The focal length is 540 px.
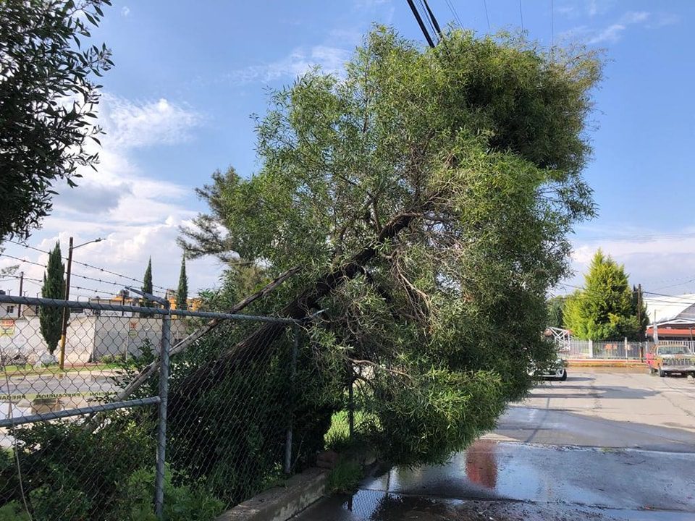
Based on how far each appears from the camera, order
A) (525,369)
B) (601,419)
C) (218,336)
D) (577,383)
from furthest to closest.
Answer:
(577,383) > (601,419) > (525,369) > (218,336)

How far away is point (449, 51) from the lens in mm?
6086

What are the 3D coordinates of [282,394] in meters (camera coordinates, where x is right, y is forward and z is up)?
(-0.67, 5.55, -1.38)

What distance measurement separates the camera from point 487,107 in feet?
20.5

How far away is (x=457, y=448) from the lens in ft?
17.8

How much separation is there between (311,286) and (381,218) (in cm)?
111

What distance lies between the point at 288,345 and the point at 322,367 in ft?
1.60

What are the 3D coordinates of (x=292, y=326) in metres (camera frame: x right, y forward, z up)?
(-0.58, 5.57, -0.69)

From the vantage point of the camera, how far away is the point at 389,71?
580 centimetres

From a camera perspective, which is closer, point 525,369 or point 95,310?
point 95,310

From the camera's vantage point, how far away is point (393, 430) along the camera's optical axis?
543 cm

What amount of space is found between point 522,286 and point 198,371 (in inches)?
143

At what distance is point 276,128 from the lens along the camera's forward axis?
591 cm

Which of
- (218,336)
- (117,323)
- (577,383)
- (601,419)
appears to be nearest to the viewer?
(117,323)

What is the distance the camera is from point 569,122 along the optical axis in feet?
23.8

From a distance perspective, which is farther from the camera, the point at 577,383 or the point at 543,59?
the point at 577,383

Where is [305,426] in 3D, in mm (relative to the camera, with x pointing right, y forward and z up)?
(-462, 5848, -1812)

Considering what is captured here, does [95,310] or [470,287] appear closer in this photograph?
[95,310]

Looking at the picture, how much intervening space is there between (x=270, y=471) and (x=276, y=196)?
114 inches

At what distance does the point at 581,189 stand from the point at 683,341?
4870 centimetres

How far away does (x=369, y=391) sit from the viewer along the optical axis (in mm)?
5527

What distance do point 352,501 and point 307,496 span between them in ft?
1.96

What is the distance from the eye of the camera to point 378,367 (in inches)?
213
